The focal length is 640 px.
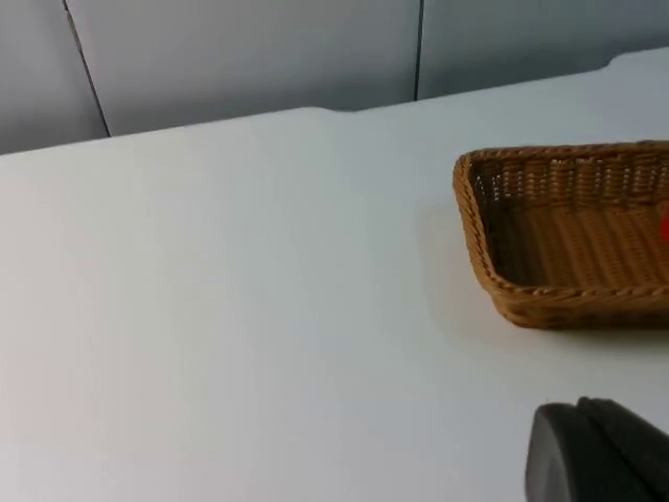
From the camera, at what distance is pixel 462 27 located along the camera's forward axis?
0.813 metres

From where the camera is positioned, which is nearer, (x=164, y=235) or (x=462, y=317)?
(x=462, y=317)

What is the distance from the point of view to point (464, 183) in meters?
0.580

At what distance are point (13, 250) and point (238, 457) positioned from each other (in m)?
0.336

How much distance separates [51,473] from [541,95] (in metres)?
0.665

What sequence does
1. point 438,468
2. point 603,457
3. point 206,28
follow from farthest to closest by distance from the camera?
point 206,28
point 438,468
point 603,457

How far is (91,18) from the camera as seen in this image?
723mm

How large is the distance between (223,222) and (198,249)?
0.144 ft

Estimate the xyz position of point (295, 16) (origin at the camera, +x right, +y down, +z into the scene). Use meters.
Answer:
(-0.051, -0.292, 0.766)

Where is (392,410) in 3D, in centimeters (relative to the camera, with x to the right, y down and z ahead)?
(4.0, 10.9, 47.5)

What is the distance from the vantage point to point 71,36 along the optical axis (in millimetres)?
733

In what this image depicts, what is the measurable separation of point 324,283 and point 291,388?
114 millimetres

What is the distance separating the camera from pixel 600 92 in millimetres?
790

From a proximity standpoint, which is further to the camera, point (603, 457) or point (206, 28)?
point (206, 28)

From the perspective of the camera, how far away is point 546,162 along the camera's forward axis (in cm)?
60.4

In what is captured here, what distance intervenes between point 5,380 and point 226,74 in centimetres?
45.1

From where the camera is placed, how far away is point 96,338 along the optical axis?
54.0cm

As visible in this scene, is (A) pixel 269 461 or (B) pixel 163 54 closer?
(A) pixel 269 461

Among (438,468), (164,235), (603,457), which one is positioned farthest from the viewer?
(164,235)

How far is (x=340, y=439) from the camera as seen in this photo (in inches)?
18.10

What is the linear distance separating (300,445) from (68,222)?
1.176 ft

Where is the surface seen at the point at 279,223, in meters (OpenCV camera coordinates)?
(-0.059, -0.039, 0.637)

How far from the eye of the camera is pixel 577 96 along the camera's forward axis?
78.7 cm
